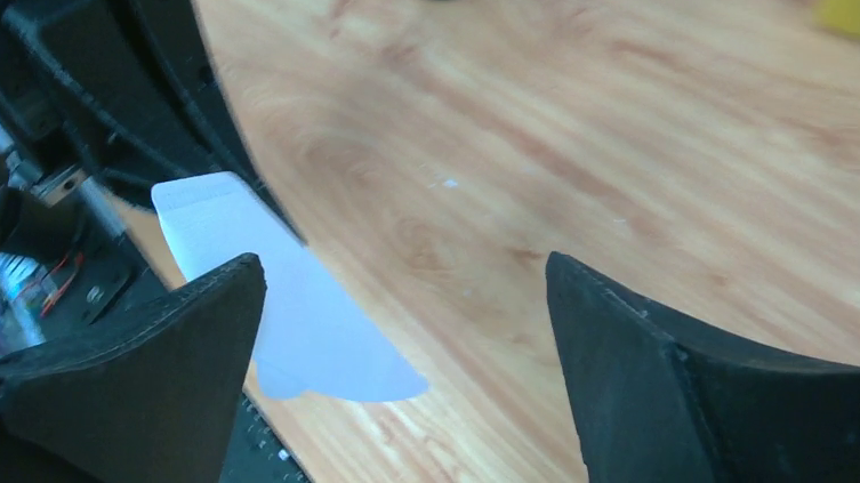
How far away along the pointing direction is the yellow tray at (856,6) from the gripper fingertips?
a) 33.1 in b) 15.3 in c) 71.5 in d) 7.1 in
d)
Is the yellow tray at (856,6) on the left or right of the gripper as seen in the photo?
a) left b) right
b)
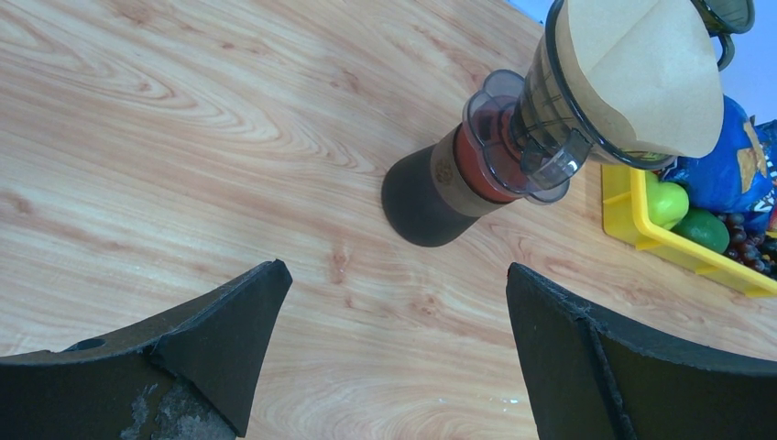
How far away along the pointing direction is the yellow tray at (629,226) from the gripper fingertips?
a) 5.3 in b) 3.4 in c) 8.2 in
c)
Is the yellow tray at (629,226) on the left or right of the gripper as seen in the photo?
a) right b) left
a)
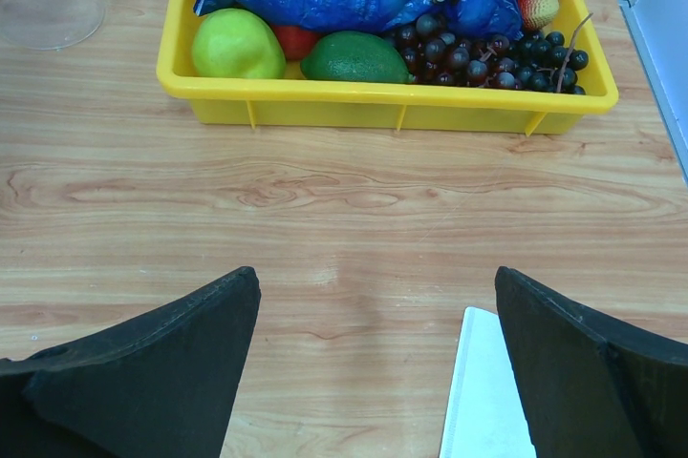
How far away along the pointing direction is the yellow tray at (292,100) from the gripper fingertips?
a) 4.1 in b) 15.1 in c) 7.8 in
c)
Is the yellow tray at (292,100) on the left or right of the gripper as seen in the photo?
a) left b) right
a)
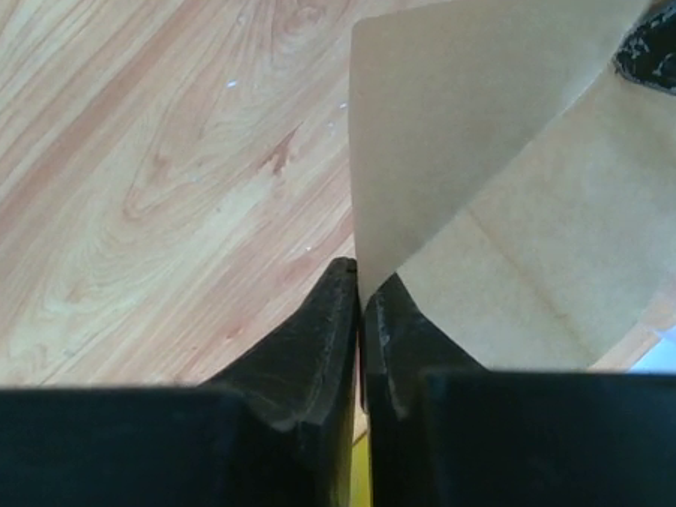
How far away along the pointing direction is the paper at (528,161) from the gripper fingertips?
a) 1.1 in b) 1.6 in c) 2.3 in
a)
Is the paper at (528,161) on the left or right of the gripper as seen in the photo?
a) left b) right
b)
